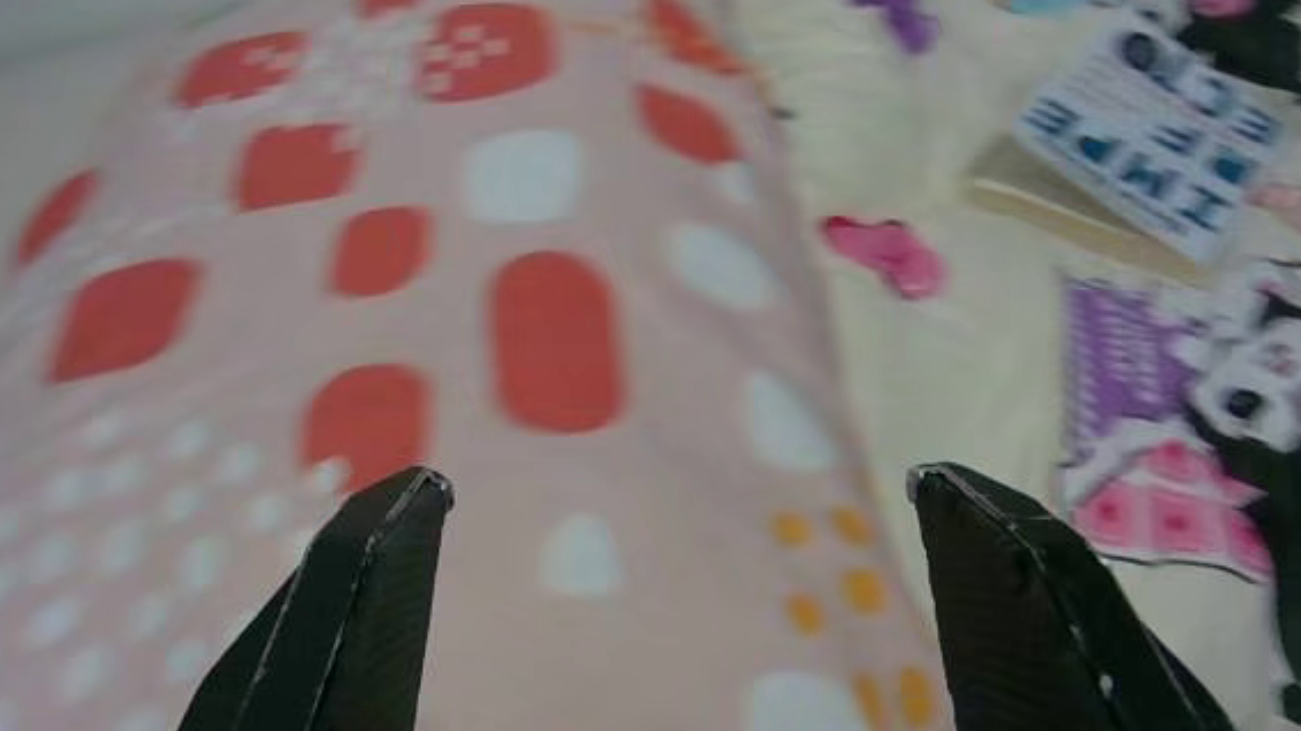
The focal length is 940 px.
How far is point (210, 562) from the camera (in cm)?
26.4
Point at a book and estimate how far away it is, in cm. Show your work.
Location: (1136, 152)
Edges: (1033, 97), (1244, 205)
Apparent size = √((1244 - 1033)² + (205 - 97)²) = 237 px
True size ≈ 14.1 cm
Depth = focal length × true size / apparent size = 940 × 14.1 / 237 = 55.9 cm
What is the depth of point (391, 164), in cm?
36.1
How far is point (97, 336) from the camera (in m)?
0.330
